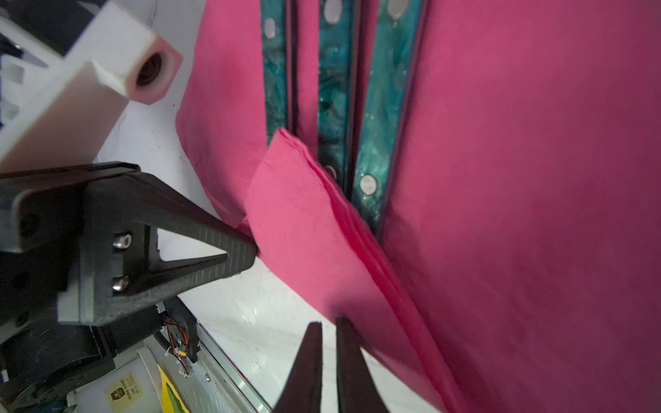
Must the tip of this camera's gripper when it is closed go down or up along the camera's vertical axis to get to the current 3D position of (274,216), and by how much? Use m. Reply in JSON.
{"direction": "up", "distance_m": 0.043}

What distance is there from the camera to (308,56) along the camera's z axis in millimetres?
86

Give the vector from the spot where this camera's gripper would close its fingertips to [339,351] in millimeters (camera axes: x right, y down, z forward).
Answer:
(5, -5, -20)

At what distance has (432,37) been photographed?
6.1 centimetres

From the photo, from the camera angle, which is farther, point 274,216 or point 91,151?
point 91,151

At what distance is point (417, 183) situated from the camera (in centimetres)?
7.3

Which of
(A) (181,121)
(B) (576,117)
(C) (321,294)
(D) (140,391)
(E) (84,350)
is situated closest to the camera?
(B) (576,117)

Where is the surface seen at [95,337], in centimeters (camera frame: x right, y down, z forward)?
(-25.6, 14.3, 25.8)

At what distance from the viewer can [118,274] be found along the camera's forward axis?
0.364ft

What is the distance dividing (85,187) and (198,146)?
6.5cm

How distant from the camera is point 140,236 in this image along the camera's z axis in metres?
0.121

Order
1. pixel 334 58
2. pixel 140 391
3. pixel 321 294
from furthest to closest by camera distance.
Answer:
pixel 140 391 → pixel 321 294 → pixel 334 58

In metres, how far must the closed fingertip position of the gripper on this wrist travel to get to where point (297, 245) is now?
0.034

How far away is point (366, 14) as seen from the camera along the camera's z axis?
7.1 centimetres

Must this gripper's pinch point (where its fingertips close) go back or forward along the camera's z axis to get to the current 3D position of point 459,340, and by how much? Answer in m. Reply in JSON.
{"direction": "back", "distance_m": 0.020}

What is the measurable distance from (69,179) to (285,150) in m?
0.095

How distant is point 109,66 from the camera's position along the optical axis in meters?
0.097

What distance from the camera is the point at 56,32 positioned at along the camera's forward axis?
0.091 m

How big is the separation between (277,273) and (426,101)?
0.318ft

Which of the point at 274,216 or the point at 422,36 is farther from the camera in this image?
the point at 274,216

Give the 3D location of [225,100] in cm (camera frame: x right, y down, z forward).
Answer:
(-5.3, -4.9, 12.3)

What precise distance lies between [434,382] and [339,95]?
0.095 m

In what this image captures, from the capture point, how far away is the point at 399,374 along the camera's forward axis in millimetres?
84

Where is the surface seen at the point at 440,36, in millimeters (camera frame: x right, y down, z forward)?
(30, -40, 60)

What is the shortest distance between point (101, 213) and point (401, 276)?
129 mm

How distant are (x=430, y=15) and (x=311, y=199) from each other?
0.062m

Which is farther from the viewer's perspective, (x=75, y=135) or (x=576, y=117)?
(x=75, y=135)
